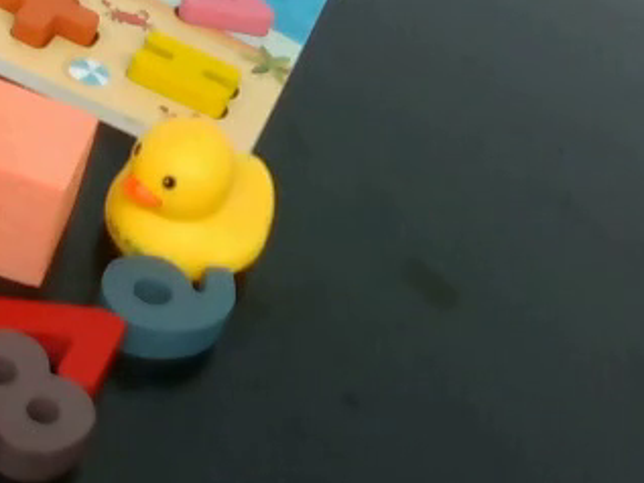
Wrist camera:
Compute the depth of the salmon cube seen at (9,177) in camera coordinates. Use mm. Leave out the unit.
308
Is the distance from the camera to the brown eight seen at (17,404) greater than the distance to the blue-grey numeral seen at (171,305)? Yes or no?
no
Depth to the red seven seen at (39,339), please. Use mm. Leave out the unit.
303
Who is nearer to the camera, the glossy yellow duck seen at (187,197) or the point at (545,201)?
glossy yellow duck seen at (187,197)
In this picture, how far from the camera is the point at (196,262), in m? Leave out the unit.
0.341
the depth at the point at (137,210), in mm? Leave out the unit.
339
